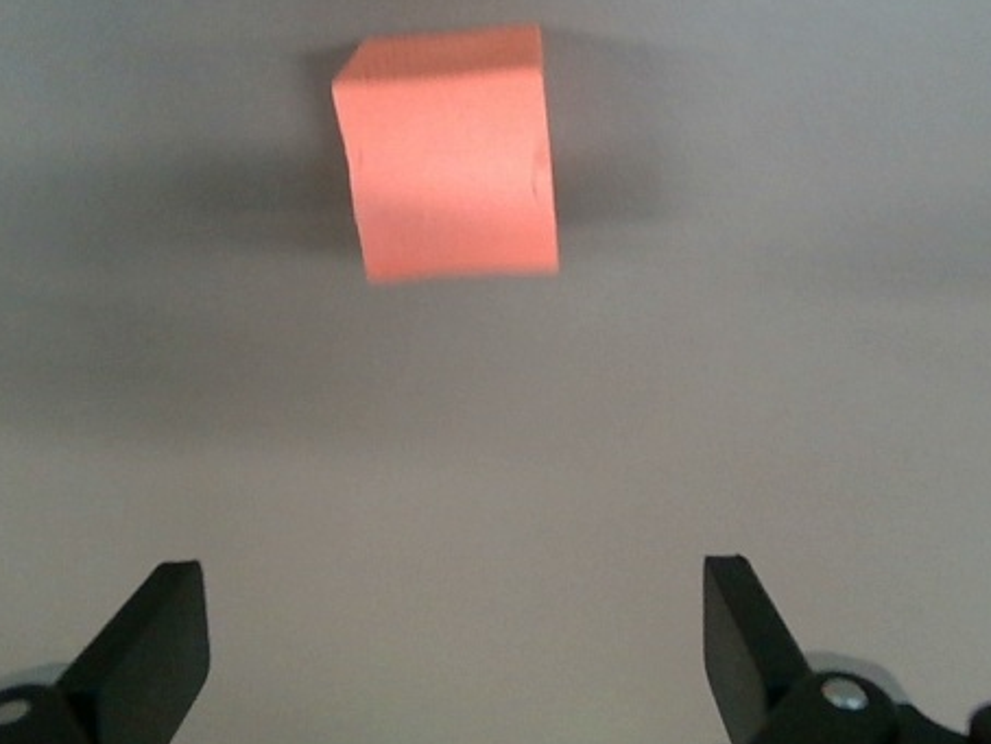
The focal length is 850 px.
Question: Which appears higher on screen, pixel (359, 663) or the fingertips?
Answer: The fingertips.

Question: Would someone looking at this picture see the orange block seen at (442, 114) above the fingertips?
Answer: Yes.

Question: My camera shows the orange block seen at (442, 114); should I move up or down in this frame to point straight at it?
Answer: Up.

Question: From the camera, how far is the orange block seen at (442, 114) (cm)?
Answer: 24.4 cm.

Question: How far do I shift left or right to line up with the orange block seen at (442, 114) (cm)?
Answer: Left by 0.8 cm.

